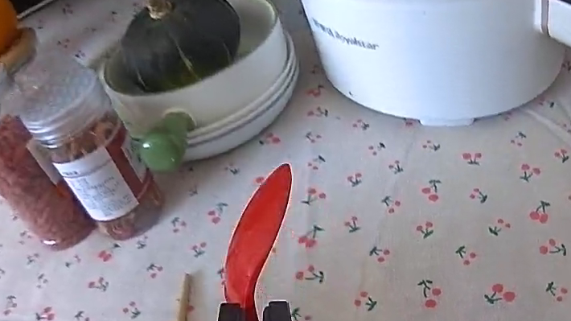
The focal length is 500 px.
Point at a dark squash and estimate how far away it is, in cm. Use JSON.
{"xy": [183, 37], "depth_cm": 35.2}
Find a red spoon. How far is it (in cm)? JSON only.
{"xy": [255, 233], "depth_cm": 14.0}
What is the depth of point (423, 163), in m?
0.33
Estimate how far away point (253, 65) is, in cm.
34.8
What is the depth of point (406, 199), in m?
0.32
